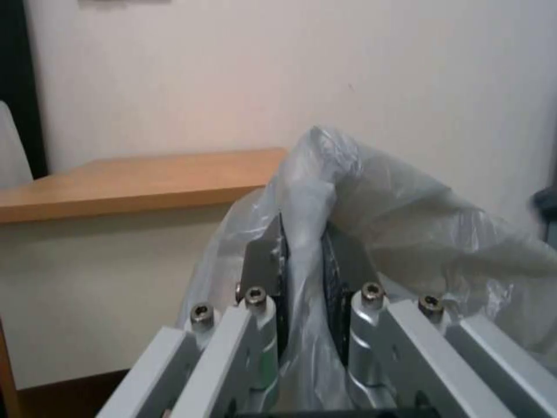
Prompt: The spot at (186, 105) vs the spot at (488, 97), which is nearer the lens? Format: JSON
Response: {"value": "spot at (186, 105)"}

Prompt: Please tell me the depth of the spot at (236, 36) as seen from the camera. I need it in centimetres. Format: JSON
Response: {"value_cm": 60.0}

Prompt: Judge whether the spot at (68, 44) lies more than 80 cm away from the camera. Format: JSON
Response: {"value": false}

Prompt: Camera-to-spot at (162, 38) range? I need it in centimetres. Format: JSON
Response: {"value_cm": 57.0}

